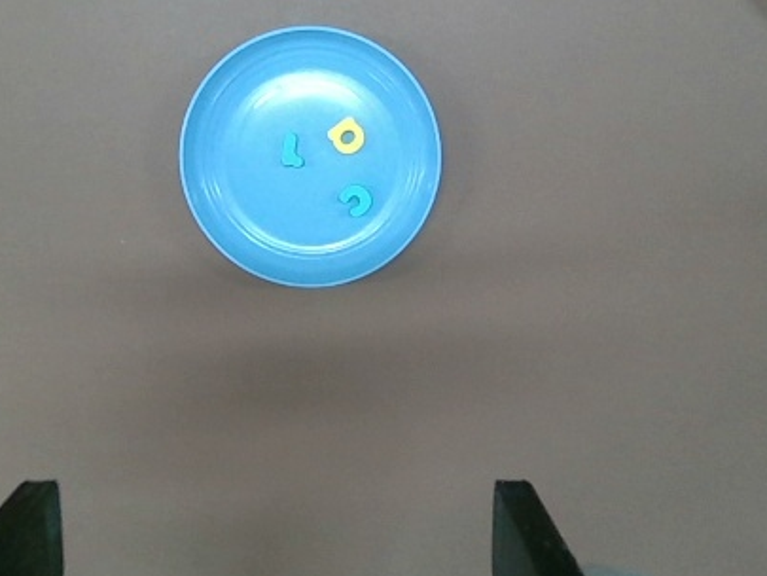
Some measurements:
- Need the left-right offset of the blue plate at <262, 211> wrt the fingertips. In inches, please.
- Approximately 1.6 in left.
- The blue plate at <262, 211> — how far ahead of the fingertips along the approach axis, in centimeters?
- That'd be 41.8 cm.
